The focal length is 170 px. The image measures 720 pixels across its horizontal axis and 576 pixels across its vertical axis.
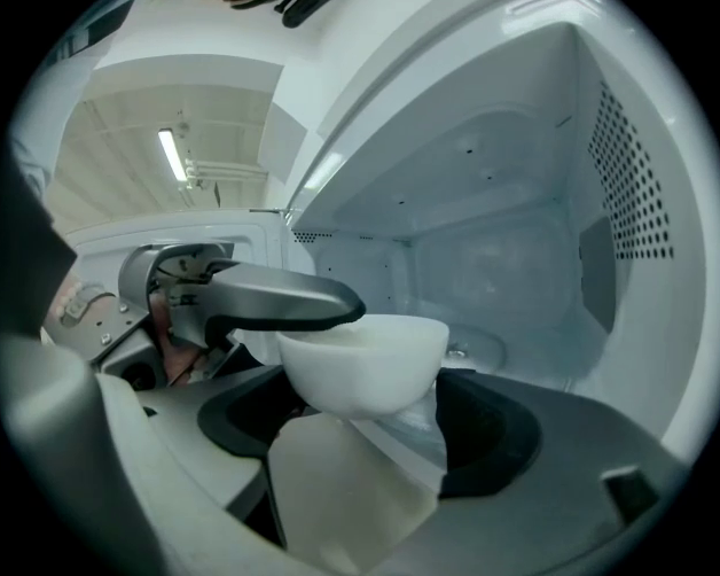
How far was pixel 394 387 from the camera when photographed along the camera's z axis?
0.06 meters

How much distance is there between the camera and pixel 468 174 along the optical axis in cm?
14.3

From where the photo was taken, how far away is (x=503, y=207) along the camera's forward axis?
18.6 centimetres

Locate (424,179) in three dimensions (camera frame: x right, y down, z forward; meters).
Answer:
(0.067, -0.111, 0.154)

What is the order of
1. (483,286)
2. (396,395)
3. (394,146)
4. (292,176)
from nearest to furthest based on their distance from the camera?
(396,395), (394,146), (483,286), (292,176)

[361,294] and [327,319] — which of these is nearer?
[327,319]

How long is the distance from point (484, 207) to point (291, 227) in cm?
26.9

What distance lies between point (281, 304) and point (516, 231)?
30.4 centimetres

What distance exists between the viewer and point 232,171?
6.406ft

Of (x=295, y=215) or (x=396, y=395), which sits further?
(x=295, y=215)

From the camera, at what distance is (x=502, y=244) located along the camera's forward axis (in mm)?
216

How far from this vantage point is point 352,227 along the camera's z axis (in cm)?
25.0

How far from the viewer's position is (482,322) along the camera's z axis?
23.6 centimetres

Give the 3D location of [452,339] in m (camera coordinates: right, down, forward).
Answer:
(0.121, 0.067, 0.206)

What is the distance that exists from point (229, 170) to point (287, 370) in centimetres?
321.6

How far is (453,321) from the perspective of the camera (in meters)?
0.28

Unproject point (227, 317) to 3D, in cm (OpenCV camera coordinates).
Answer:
(-6.5, 1.5, 7.2)

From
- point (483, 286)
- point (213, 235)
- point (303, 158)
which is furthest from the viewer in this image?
point (303, 158)

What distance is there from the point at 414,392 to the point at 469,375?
0.03 meters

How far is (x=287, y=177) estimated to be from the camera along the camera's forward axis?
735 mm

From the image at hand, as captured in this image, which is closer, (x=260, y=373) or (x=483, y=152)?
(x=260, y=373)

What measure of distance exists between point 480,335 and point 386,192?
21.5 cm

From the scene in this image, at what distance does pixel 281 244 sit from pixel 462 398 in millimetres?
237
